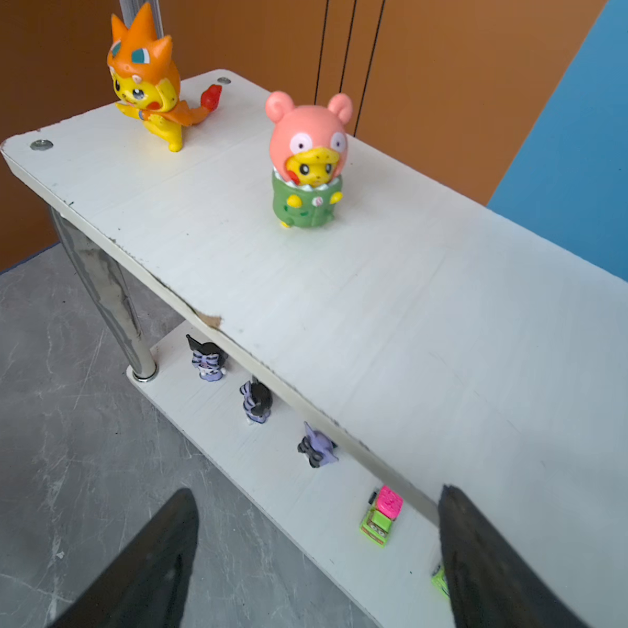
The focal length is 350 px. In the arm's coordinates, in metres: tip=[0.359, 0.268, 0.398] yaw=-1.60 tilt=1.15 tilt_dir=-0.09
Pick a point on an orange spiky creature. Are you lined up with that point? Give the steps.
Orange spiky creature: pixel (142, 66)
Going straight down, the gripper lands at: (266, 584)
Offset right in the picture ≈ -0.099 m
Offset up in the picture ≈ 0.201 m
Picture right, in the arm's axes = (cos(yaw), sin(yaw)) = (cos(-1.60), sin(-1.60)) = (-0.029, -1.000)
Picture up, in the arm's axes = (-sin(yaw), cos(yaw)) = (1.000, -0.029)
Move = offset right × picture right + offset up × picture up = -0.099 × (-0.029, -1.000) + 0.201 × (1.000, -0.029) = (0.204, 0.093) m
New position = tip + move = (0.359, 0.268) + (0.204, 0.093) = (0.563, 0.361) m
Distance to move = √(0.204² + 0.093²) = 0.224 m
Lined up (within 0.02 m)? 0.224 ≥ 0.02, so no
